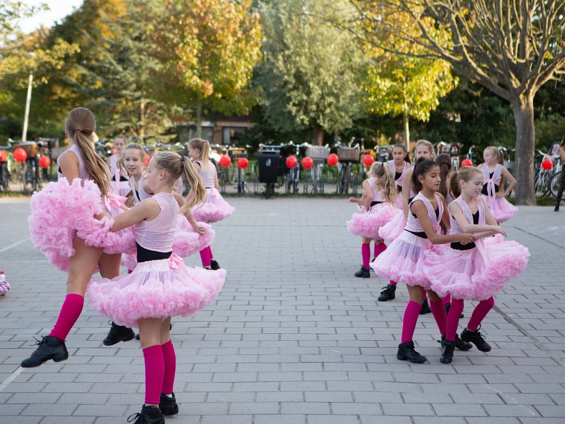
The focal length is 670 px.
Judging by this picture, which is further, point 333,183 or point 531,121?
point 333,183

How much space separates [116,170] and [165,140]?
29125 mm

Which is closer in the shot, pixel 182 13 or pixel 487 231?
pixel 487 231

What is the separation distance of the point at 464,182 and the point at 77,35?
39.3m

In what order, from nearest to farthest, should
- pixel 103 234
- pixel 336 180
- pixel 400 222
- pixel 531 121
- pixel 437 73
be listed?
pixel 103 234, pixel 400 222, pixel 531 121, pixel 336 180, pixel 437 73

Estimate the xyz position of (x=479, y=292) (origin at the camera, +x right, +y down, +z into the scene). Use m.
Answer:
(1.51, 0.62, 5.15)

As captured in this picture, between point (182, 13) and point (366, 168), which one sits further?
point (182, 13)

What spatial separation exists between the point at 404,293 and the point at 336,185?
13.4 m

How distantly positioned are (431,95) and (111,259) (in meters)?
24.0

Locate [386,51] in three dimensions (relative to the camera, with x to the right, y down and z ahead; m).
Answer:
(2.79, -4.31, 17.89)

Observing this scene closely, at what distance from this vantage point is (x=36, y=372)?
200 inches

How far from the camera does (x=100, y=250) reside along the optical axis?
4.69 m

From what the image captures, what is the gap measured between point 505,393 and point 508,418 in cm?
45

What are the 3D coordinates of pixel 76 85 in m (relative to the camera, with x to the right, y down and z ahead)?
(-12.69, -7.76, 40.79)

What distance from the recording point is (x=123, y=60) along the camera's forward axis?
3878 cm

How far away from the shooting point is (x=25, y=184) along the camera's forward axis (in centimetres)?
2044

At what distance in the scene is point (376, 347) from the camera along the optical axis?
5.69 m

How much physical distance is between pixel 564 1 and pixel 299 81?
18533 millimetres

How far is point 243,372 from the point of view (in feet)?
16.6

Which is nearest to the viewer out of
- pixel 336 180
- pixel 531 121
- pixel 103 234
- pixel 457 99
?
pixel 103 234

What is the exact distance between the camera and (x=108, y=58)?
125ft

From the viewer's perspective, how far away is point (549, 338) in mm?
6015

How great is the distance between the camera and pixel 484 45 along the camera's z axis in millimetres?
19668
